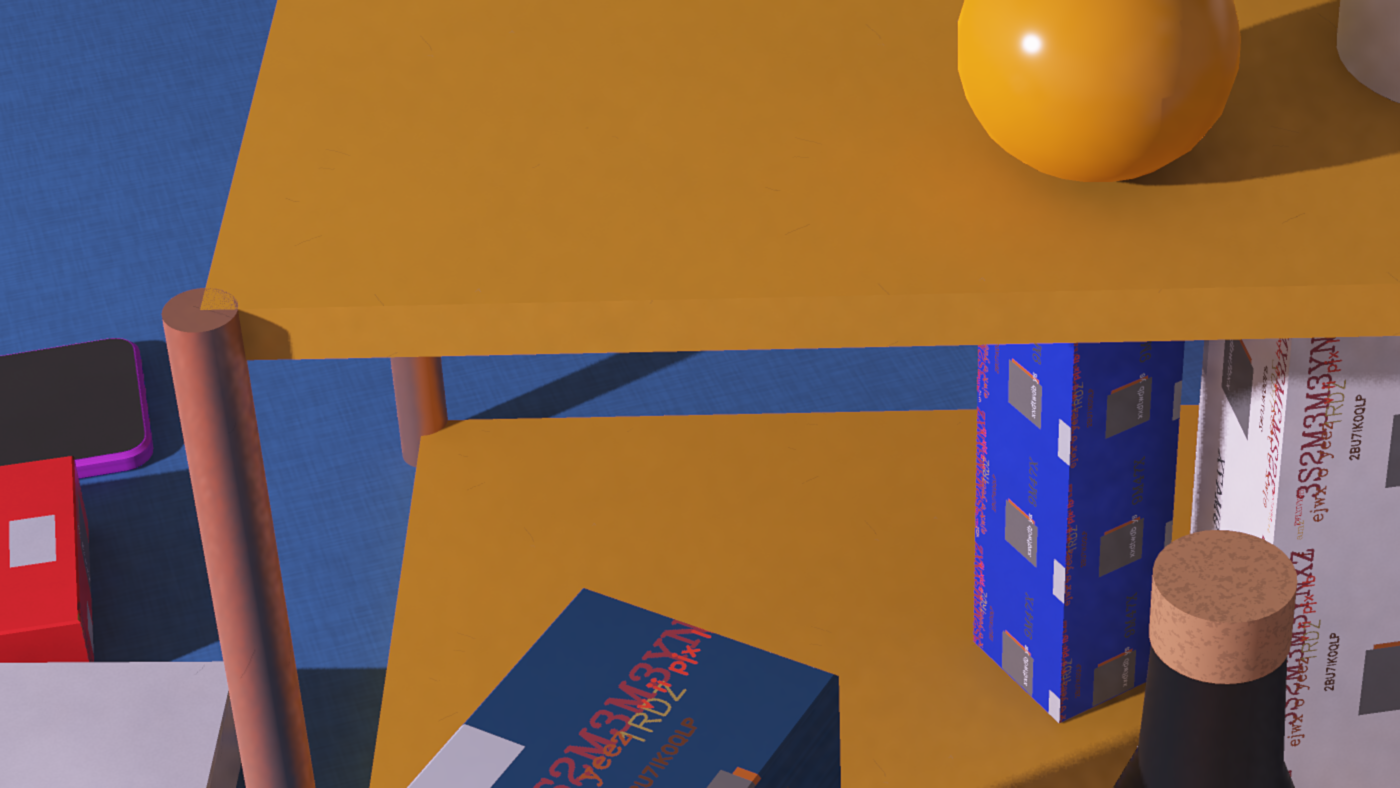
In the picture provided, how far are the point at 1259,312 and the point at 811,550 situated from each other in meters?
0.34

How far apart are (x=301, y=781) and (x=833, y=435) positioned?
1.073 ft

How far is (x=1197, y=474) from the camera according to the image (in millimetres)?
879

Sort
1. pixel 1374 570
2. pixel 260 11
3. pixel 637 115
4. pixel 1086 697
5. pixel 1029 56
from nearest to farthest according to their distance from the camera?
pixel 1029 56 → pixel 637 115 → pixel 1374 570 → pixel 1086 697 → pixel 260 11

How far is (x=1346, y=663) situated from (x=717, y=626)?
8.53 inches

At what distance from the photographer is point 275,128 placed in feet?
2.45

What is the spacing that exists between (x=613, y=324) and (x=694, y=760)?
103 millimetres

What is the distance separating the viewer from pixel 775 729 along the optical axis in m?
0.65

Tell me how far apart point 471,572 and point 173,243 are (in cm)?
24.9

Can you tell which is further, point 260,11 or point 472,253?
point 260,11

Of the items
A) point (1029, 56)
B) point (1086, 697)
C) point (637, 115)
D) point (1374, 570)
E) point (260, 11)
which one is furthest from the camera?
point (260, 11)

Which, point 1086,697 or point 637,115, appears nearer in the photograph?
point 637,115

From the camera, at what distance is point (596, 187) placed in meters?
0.72

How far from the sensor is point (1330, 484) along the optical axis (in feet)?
2.63

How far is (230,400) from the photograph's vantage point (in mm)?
696

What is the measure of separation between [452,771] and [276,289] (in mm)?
121

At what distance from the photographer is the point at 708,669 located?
665 mm

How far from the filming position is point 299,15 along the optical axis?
790mm

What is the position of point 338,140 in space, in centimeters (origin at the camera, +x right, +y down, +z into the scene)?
(-8.6, -6.0, 74.2)

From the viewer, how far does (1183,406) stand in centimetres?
105.7

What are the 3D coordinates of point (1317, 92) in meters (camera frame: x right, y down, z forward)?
(0.146, -0.071, 0.741)

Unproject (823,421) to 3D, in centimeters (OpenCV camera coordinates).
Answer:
(4.2, 0.9, 105.8)
